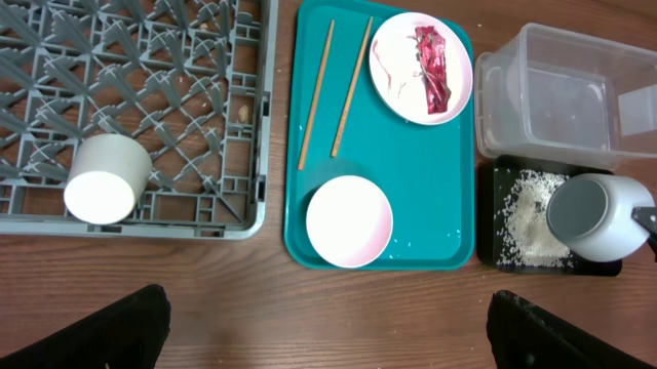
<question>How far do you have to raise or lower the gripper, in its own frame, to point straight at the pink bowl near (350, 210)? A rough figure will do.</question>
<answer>Move 16 cm down.</answer>
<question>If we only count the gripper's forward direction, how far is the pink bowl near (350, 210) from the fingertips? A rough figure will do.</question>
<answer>Roughly 33 cm.</answer>
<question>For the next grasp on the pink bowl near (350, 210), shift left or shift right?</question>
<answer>Should be right.</answer>
